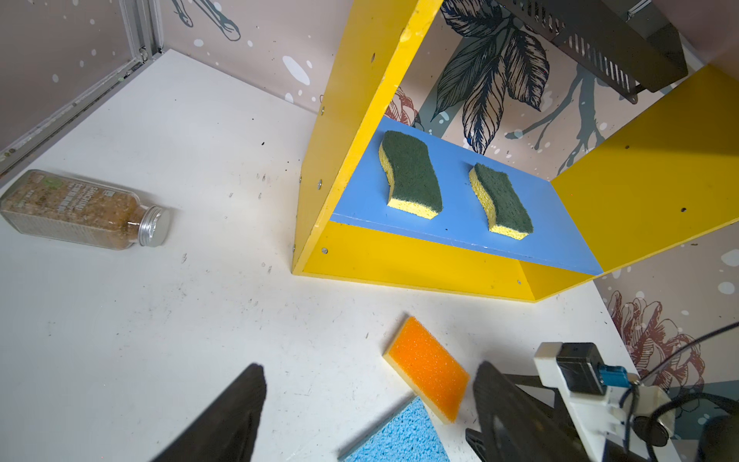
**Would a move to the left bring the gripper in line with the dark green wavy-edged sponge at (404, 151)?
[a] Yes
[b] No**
[b]

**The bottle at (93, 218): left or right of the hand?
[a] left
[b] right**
[a]

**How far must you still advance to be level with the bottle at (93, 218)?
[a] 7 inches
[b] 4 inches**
[a]

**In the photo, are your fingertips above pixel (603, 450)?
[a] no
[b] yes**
[b]

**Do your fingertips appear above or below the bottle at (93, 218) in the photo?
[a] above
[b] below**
[b]

